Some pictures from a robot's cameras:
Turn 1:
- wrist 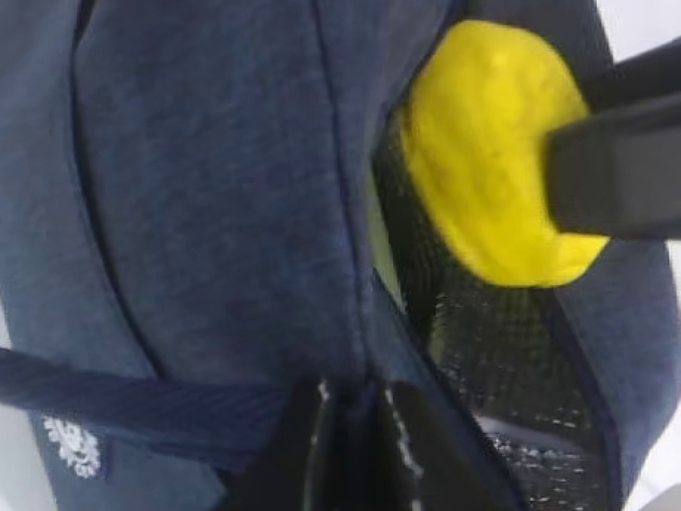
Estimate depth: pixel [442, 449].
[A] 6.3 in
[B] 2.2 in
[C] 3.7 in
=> C
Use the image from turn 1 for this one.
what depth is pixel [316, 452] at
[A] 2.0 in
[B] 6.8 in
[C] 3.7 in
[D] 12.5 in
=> C
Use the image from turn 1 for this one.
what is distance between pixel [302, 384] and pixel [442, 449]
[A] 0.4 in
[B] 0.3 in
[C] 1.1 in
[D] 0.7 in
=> C
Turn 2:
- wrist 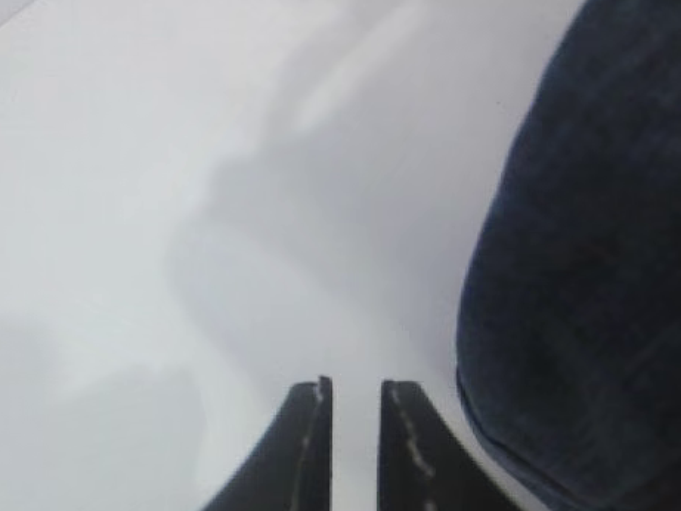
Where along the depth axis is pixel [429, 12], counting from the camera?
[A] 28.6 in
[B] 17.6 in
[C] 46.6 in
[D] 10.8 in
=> D
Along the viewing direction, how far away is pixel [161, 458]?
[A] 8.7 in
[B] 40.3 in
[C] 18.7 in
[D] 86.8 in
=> A
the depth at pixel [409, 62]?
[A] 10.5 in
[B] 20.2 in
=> A
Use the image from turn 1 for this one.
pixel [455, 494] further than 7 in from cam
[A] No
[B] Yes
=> A
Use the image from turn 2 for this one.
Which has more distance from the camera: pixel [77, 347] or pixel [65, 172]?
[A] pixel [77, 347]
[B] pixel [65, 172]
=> B
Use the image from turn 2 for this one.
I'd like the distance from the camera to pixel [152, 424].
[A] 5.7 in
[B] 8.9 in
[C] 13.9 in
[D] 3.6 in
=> B
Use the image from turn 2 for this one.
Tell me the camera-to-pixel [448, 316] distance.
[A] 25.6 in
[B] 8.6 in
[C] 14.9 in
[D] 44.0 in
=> B
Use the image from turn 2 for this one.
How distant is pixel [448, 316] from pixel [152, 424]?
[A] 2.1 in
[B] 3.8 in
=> B
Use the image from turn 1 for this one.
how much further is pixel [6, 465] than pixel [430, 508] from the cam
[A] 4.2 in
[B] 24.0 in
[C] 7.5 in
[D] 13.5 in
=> C
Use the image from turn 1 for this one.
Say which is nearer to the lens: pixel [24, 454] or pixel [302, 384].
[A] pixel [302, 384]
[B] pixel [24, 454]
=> A
